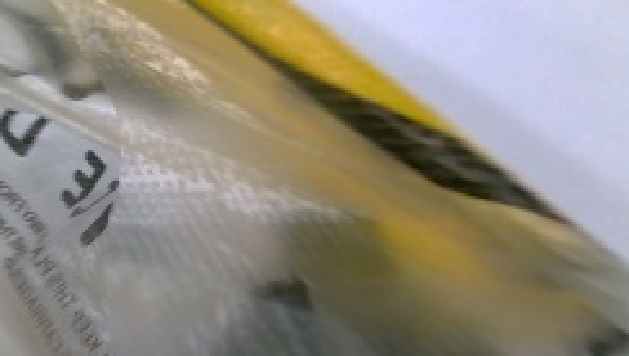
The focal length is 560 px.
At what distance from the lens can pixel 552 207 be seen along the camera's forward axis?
0.14 metres

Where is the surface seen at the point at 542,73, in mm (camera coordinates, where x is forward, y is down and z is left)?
(161, -28, -62)

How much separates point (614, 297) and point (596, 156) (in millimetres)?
48

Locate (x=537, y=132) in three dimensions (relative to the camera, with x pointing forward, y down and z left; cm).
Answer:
(15.3, -1.2, -5.8)

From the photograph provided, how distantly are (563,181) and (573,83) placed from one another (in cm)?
3.1

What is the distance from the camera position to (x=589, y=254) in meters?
0.13

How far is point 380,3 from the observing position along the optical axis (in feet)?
0.57

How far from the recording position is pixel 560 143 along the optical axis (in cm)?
15.1

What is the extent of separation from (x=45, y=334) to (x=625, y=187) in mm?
140

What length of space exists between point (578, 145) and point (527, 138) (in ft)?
0.04

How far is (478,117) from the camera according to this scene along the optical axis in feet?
0.51

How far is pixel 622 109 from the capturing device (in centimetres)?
15.5

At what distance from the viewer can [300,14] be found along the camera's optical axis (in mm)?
173

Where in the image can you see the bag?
(179, 205)

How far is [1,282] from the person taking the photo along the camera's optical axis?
0.388ft
